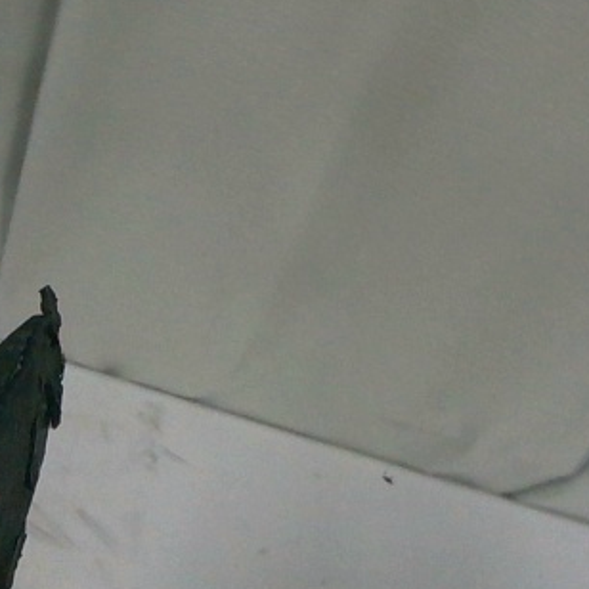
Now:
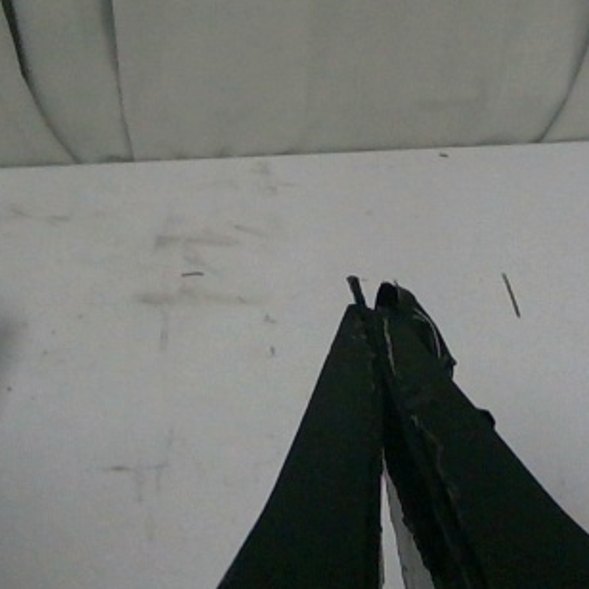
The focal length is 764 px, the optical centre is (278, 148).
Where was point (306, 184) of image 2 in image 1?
[199, 466]
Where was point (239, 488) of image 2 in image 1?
out of view
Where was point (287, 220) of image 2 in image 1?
[152, 524]
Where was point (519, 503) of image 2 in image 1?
on the gripper
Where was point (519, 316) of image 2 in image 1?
out of view
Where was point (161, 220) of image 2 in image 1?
out of view
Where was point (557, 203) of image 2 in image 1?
out of view
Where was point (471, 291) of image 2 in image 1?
out of view
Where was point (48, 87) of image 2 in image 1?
out of view
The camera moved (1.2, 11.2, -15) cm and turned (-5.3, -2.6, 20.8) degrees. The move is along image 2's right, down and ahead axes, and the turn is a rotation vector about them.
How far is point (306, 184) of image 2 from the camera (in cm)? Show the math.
In image 1: (199, 466)
Lens distortion: small
With the camera's turn undone = (199, 466) rotated by (5.3, 2.6, -20.8) degrees = (337, 388)
Disparity in y = 388 − 184 = 204 px
Pixels from centre = 388 − 148 = 240 px
Depth = (focal length × move down − pixels from centre × move ahead) ÷ disparity = (764 × 11.2 − 240 × (-15)) ÷ 204 = (8556.8 − (-3600)) ÷ 204 = 12156.8 ÷ 204 = 59.6 cm
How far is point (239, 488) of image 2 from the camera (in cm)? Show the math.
In image 1: out of view, so can't triangulate
Depth ≈ 38.4 cm
